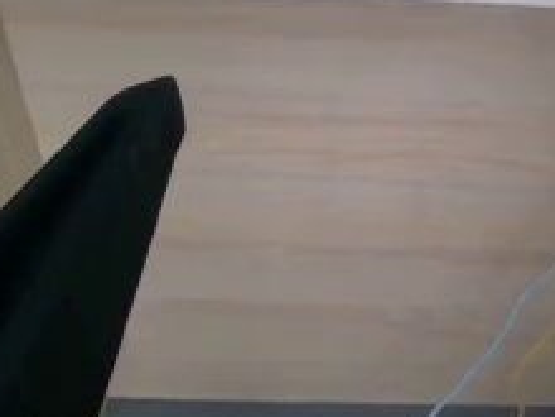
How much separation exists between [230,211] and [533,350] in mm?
452

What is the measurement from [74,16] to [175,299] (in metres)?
0.417

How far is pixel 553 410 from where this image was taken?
1147 mm

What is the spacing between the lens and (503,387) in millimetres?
1159

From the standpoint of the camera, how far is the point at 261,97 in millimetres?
889

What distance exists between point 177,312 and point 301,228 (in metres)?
0.231

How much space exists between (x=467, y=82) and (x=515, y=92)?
0.053 meters

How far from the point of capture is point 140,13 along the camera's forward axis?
33.15 inches

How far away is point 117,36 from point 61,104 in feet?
0.364

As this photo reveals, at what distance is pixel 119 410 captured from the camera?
4.132 feet

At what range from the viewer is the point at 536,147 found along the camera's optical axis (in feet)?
2.903

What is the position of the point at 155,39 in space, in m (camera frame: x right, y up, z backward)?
(-0.121, 0.171, -0.858)

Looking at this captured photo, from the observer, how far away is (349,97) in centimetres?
87.4

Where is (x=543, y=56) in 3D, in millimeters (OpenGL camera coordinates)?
(272, 154, -809)

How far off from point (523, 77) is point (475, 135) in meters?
0.089

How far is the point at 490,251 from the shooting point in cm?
99.6

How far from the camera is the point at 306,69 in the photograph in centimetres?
85.9

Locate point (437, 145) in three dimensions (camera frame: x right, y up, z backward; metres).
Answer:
(0.177, 0.069, -0.901)
